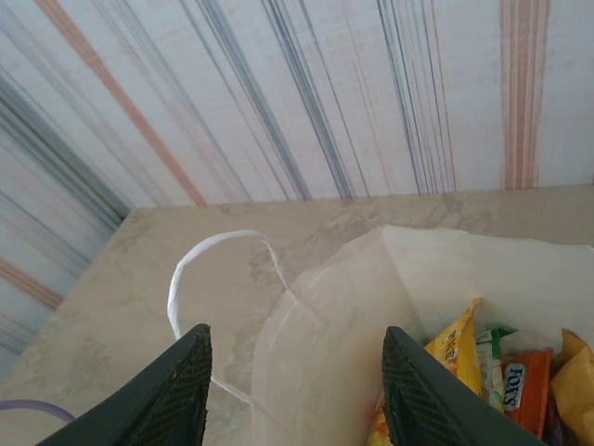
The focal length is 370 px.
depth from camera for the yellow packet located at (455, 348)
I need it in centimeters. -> Around 24.8 cm.
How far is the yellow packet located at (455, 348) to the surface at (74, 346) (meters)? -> Around 0.693 m.
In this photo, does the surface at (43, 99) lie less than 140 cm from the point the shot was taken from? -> Yes.
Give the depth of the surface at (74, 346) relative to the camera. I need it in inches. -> Around 26.7 in.
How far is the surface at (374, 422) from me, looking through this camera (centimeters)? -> Around 30.8 cm.
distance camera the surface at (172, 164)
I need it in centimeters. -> Around 76.1 cm.
